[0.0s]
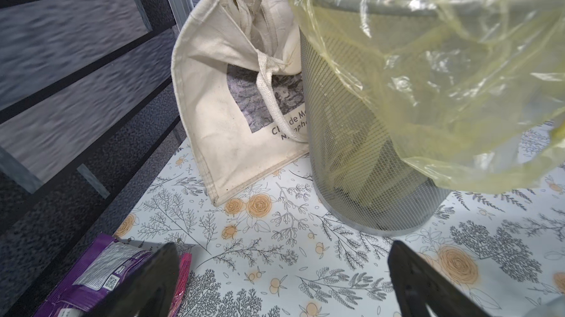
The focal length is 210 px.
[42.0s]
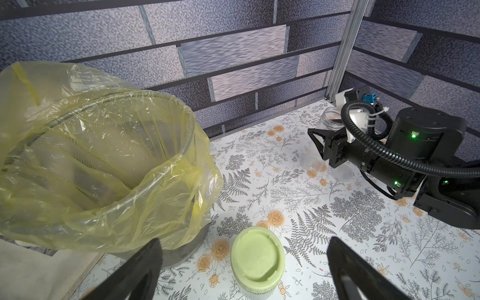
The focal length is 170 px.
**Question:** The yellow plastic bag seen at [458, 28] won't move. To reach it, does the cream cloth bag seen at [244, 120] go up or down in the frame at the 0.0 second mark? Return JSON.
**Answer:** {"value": "up"}

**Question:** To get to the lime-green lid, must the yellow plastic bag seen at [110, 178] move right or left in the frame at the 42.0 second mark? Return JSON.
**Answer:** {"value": "right"}

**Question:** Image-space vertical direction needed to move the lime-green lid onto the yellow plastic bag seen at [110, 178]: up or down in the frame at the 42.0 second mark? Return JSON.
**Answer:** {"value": "up"}

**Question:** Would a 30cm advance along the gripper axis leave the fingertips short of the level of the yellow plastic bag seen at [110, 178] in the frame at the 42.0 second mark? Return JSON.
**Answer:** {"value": false}

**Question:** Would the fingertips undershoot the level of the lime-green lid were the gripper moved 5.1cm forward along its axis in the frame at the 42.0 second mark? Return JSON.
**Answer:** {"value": true}

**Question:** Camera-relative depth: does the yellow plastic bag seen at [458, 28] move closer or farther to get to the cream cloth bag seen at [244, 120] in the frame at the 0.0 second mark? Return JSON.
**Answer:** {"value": "farther"}

